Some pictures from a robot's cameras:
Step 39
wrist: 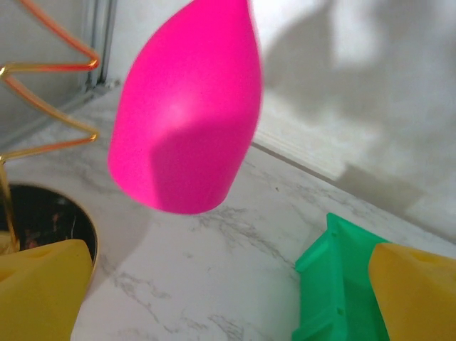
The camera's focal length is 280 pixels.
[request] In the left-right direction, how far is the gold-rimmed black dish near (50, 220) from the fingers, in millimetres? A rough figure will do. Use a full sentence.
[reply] The TCP must translate sideways to align with the gold-rimmed black dish near (50, 220), by 167 mm left.
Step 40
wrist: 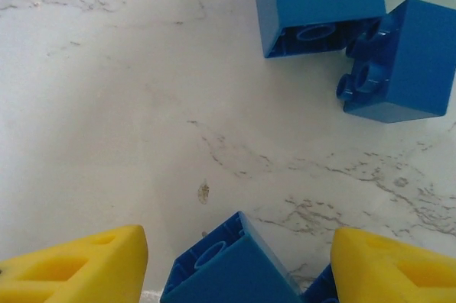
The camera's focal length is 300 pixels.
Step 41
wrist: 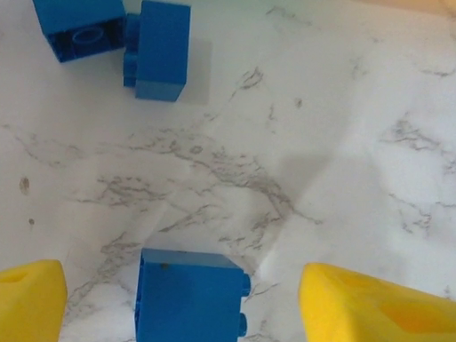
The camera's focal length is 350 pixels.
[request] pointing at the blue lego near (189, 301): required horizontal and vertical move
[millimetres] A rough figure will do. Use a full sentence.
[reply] For the TCP to aim directly at the blue lego near (189, 301), the required in-plane correction is 3 mm right and 34 mm down.
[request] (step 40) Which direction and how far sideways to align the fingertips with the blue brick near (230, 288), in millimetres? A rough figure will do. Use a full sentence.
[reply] Seen from the wrist camera, the blue brick near (230, 288) is offset from the fingertips by 2 mm left.
